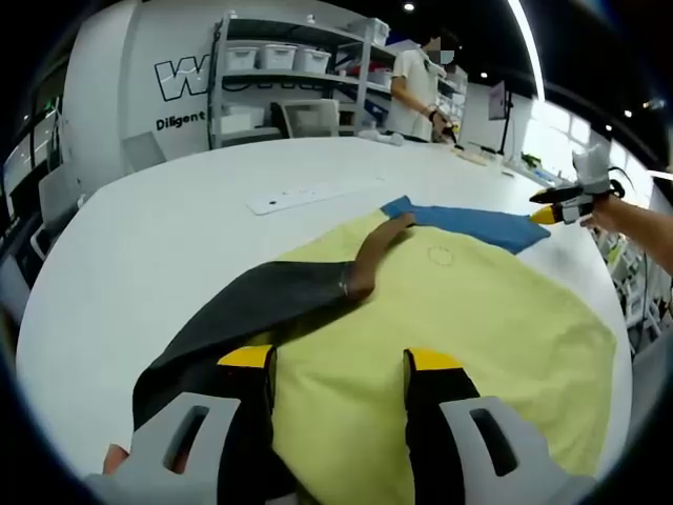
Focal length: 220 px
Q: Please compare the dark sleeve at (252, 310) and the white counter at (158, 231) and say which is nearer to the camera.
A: the dark sleeve
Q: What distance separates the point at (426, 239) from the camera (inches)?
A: about 9.4 in
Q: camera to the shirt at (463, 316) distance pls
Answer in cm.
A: about 15.0 cm
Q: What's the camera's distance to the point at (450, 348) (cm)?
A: about 12.6 cm
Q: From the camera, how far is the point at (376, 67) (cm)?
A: about 233.9 cm
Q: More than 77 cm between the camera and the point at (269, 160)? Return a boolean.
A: false
